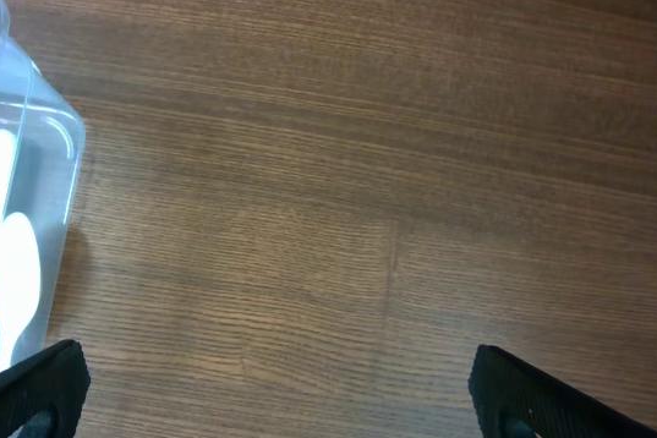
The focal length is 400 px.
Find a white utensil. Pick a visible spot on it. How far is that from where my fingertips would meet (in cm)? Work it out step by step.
Where the fingertips would meet: pixel (276, 362), depth ≈ 9.5 cm
White utensil: pixel (16, 274), depth ≈ 19.8 cm
Ahead = object depth - fingertip depth = 19.8 - 9.5 = 10.3 cm
Right of the fingertips ≈ -13.1 cm
Down from the fingertips ≈ -0.5 cm
Distance = sqrt(ahead^2 + right^2 + down^2) = sqrt(10.3^2 + (-13.1)^2 + (-0.5)^2) = 16.7 cm
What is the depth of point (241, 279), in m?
0.224
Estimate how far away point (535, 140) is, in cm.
24.5
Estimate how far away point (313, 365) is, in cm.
21.9
